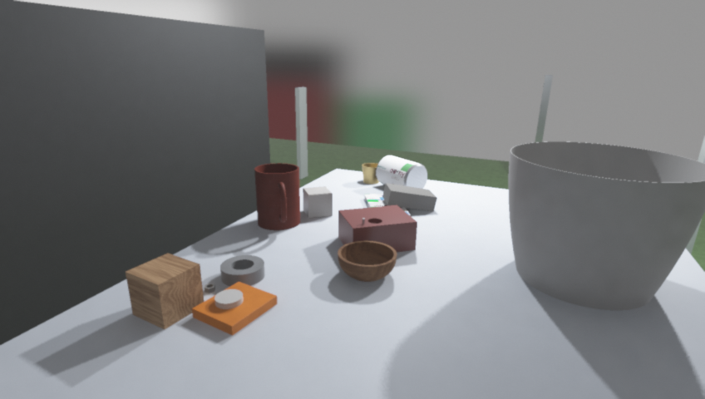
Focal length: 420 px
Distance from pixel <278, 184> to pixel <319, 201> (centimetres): 11.8cm
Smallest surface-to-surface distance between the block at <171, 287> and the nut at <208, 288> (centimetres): 2.3cm
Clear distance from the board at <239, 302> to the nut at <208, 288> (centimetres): 2.4cm
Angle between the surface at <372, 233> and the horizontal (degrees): 90 deg
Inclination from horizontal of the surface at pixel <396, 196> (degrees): 89 deg
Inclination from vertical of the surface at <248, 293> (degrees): 90 deg
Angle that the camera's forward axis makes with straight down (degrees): 72 deg
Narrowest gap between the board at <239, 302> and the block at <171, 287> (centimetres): 0.8cm
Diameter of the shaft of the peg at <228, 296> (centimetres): 3.3cm
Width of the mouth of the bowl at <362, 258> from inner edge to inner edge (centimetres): 7.7cm
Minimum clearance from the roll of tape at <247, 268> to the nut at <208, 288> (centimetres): 1.5cm
